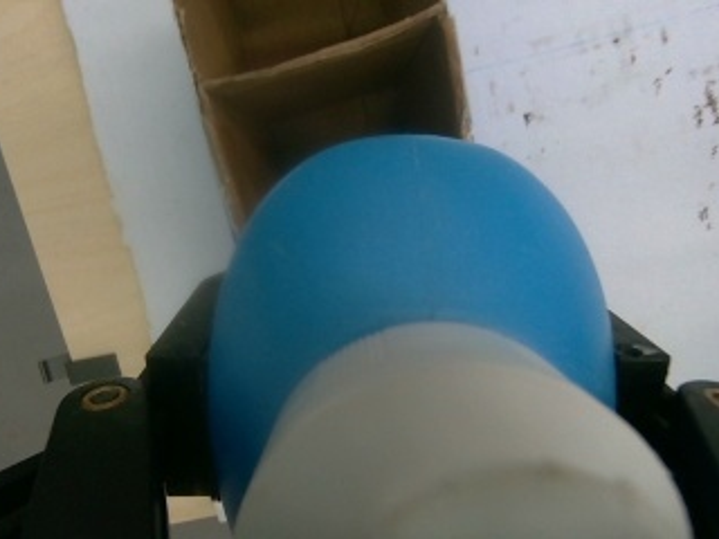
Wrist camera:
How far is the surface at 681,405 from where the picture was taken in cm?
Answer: 8.4
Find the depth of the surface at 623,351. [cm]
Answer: 9.6
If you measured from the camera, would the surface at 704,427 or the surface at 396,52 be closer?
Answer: surface at 704,427
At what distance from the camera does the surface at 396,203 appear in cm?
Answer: 8.5
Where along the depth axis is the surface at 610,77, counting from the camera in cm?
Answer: 34.3
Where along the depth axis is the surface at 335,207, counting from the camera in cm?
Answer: 8.6
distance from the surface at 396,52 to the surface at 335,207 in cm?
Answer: 15.8
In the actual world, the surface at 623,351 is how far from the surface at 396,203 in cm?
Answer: 5.3
